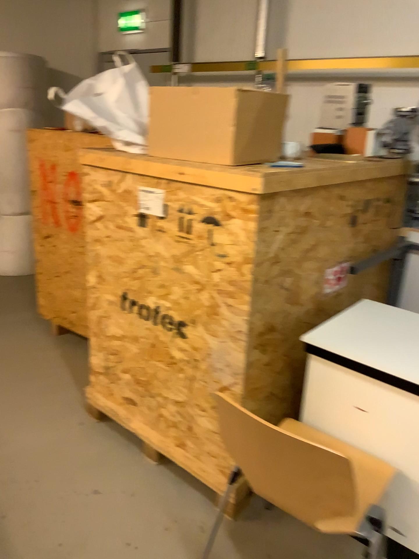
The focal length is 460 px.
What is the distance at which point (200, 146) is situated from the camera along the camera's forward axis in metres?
1.68

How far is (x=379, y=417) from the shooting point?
1641 millimetres

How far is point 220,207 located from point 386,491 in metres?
1.19

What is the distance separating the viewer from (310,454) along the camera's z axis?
45.1 inches

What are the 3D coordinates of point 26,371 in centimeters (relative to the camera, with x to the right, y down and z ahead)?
(-112, 60, 284)

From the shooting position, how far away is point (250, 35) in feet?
12.3

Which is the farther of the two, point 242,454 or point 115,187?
point 115,187

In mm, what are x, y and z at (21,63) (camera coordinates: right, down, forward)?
(-1709, -1920, 4246)

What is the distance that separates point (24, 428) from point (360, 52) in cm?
318

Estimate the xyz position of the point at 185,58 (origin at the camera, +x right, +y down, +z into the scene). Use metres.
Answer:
(-0.21, -1.93, 4.18)

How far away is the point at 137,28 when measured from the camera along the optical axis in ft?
14.8

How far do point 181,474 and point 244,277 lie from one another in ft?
3.43

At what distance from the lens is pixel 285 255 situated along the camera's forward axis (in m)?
1.81

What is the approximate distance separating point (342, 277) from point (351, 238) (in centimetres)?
20

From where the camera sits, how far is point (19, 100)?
413 cm

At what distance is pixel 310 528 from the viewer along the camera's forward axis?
1.86m

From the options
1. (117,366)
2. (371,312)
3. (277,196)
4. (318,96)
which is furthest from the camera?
(318,96)

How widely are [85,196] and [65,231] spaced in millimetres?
919

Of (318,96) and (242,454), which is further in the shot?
(318,96)

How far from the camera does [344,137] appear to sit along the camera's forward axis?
2391mm

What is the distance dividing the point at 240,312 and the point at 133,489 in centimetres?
98

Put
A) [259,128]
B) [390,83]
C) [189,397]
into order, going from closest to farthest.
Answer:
[259,128] < [189,397] < [390,83]

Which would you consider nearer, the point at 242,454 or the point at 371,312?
the point at 242,454
